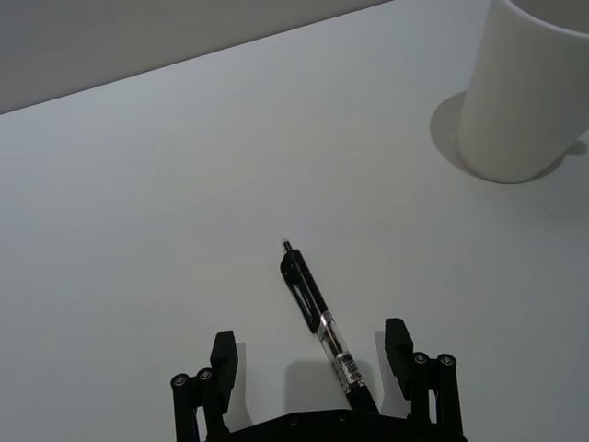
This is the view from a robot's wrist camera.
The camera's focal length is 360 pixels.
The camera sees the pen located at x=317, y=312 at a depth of 8 inches.
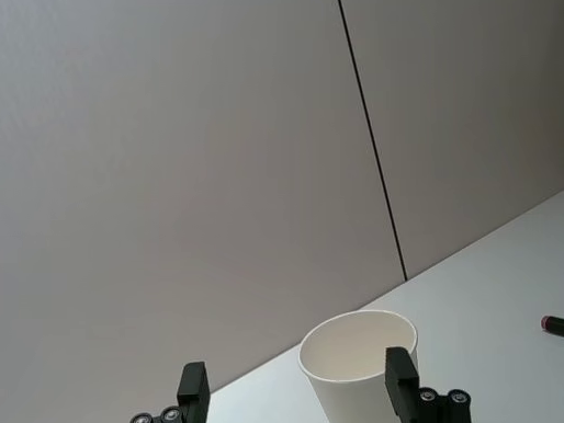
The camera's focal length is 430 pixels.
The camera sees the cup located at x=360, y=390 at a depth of 11 inches.
